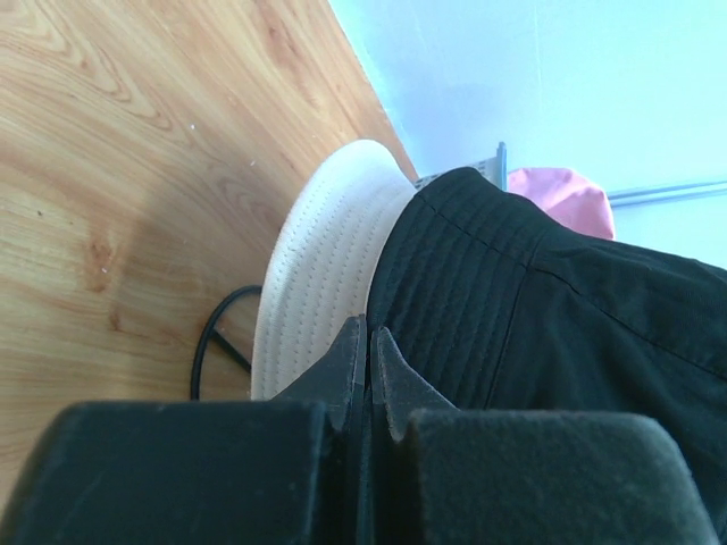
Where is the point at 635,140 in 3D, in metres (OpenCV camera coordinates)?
(0.485, -0.249, 0.803)

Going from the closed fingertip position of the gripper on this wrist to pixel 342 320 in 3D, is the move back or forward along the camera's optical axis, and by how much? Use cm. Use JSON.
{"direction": "forward", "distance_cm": 2.9}

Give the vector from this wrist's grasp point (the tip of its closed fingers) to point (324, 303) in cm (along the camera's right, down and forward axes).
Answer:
(-1.8, -0.7, 3.0)

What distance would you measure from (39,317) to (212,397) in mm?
117

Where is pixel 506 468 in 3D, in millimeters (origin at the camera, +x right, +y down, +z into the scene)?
(10, 14, 32)

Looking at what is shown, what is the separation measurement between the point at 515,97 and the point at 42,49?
0.666m

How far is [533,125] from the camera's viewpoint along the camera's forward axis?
772 millimetres

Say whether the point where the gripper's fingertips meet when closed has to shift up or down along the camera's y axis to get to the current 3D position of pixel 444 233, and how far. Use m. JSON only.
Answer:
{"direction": "up", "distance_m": 0.038}

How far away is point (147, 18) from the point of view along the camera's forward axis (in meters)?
0.261

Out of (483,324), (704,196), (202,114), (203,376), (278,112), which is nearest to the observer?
(483,324)

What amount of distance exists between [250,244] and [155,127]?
4.16 inches

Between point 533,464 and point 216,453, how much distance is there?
0.023 m

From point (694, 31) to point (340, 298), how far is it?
701 mm

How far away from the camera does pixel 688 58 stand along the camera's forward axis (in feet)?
2.085

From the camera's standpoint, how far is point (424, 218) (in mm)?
203

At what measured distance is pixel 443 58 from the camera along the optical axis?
25.37 inches

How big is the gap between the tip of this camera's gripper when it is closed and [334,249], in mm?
51

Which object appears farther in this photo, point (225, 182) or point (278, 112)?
point (278, 112)

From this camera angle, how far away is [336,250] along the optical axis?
0.617 feet

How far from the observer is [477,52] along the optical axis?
633mm

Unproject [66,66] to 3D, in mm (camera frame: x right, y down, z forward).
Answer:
(-146, -101, 211)

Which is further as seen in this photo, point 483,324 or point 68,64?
point 68,64

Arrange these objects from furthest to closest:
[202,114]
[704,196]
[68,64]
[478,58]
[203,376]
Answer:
[704,196]
[478,58]
[202,114]
[203,376]
[68,64]

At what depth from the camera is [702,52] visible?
625 mm

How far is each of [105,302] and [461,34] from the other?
580mm

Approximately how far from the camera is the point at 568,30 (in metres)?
0.596
